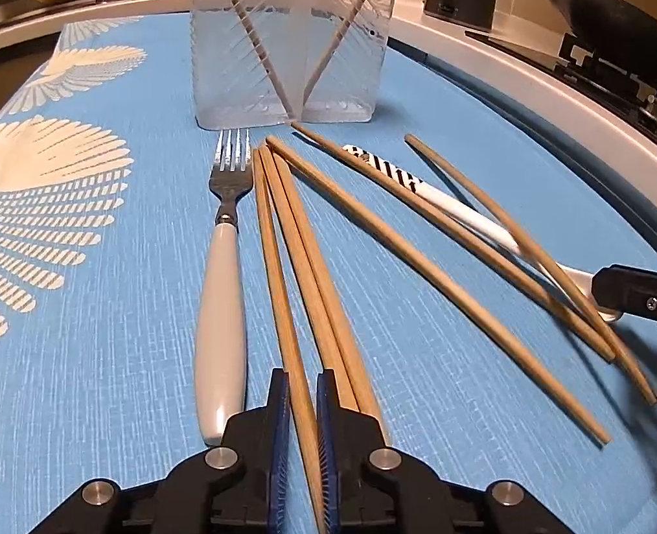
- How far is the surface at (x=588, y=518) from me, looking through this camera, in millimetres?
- The depth is 96 mm.
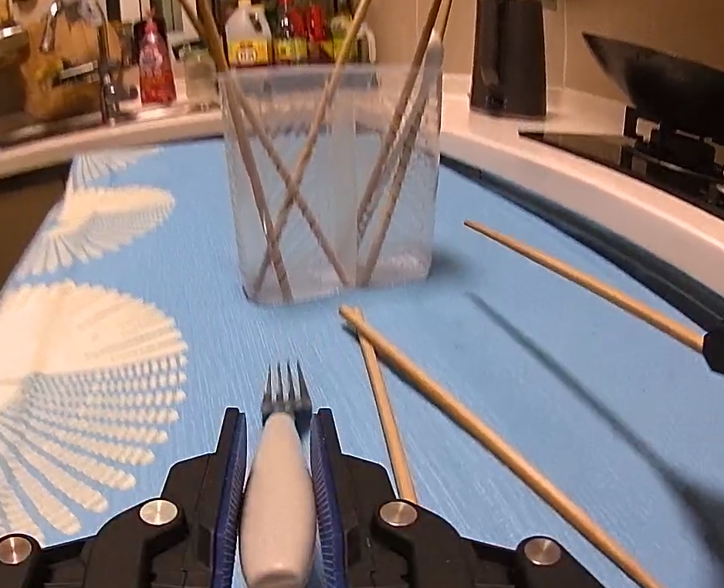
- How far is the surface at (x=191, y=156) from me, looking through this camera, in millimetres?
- The depth is 645 mm.
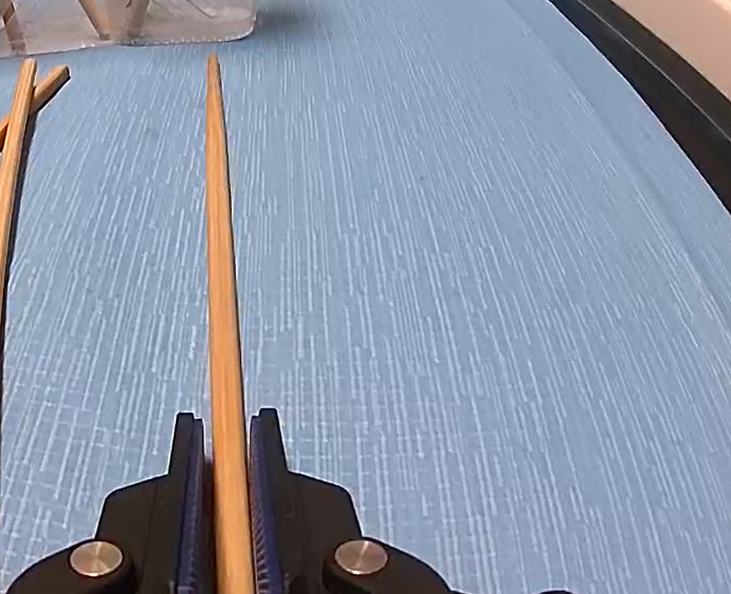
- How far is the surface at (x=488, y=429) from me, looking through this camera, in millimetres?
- The depth is 139 mm.
